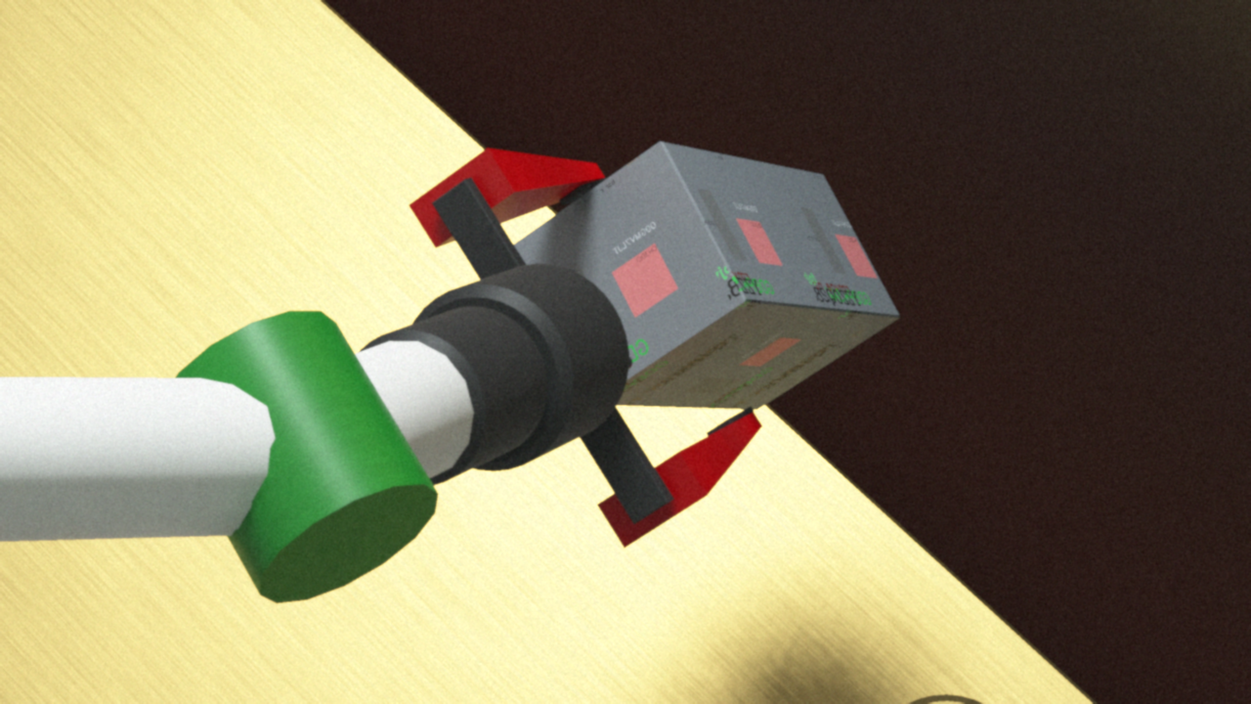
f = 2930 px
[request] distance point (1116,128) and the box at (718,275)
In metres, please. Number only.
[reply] 0.38
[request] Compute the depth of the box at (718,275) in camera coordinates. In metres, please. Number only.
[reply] 1.04
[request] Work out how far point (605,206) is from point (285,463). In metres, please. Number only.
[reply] 0.31
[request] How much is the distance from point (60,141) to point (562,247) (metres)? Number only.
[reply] 0.47
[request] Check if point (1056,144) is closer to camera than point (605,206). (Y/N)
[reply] N
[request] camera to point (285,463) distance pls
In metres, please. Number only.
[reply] 0.78
